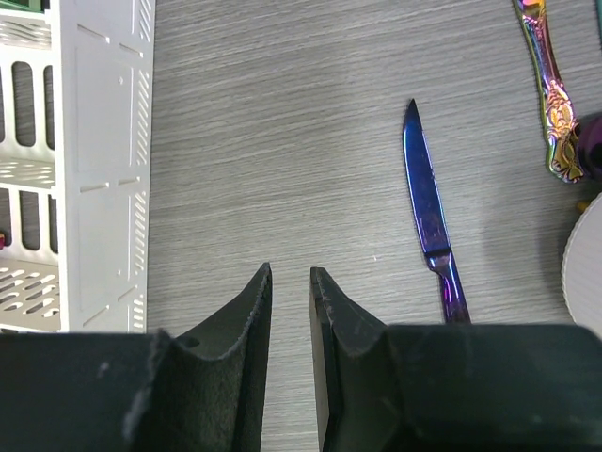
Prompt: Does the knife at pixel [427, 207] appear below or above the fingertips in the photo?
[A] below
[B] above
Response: B

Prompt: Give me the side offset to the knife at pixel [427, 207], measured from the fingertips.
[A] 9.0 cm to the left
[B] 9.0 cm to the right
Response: B

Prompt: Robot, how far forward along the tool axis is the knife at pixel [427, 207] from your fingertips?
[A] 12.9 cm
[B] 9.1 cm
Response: B

